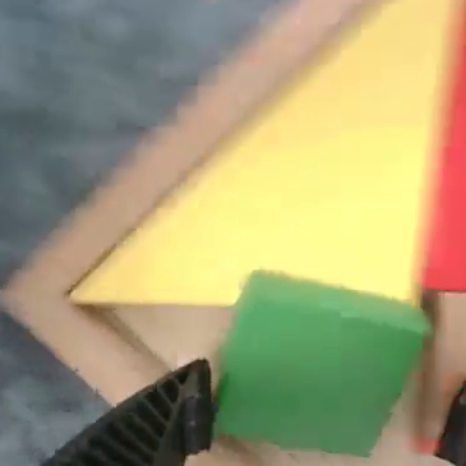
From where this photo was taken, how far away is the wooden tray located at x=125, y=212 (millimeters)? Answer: 112 mm
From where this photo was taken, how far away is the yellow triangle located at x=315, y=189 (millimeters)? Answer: 114 mm
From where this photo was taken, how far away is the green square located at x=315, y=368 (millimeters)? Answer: 115 mm
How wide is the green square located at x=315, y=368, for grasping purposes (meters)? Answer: 0.037 m
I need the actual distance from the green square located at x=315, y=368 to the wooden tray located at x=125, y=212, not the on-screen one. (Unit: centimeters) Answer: 4.8 cm
